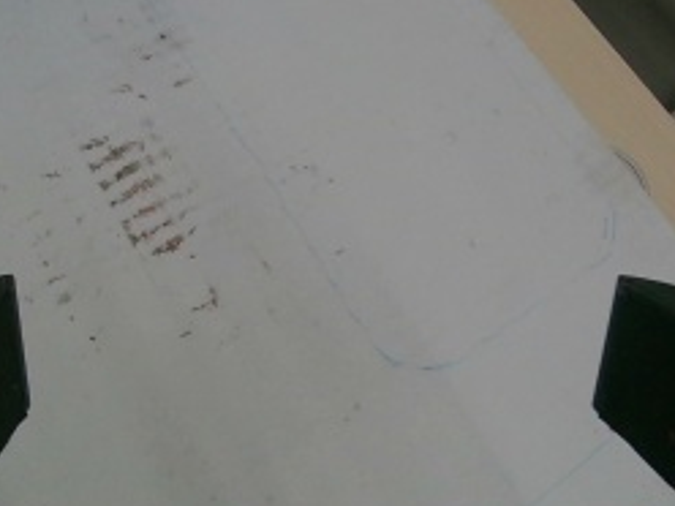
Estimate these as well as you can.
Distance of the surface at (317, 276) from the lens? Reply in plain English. Along the camera's viewing axis, the surface at (317, 276) is 11.7 in out.
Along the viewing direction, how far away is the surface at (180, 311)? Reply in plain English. In camera coordinates, the surface at (180, 311) has a depth of 10.6 in.
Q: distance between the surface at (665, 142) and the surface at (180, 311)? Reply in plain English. Taking depth into account, the surface at (665, 142) and the surface at (180, 311) are 13.2 in apart.
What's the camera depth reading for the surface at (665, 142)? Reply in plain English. The surface at (665, 142) appears at a camera distance of 16.5 in.
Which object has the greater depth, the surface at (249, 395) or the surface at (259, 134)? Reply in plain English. As for the surface at (249, 395) and the surface at (259, 134), the farther away is the surface at (259, 134).
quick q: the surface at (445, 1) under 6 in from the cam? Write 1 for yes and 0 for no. 0
